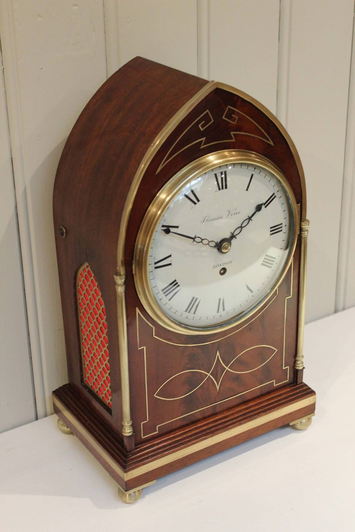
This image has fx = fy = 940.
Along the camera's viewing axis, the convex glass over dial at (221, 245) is 0.93m out.
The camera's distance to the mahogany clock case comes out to 0.91m.
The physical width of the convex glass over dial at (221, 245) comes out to 0.18m.
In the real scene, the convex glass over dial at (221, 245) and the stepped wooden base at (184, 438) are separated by 0.21m, point to point.
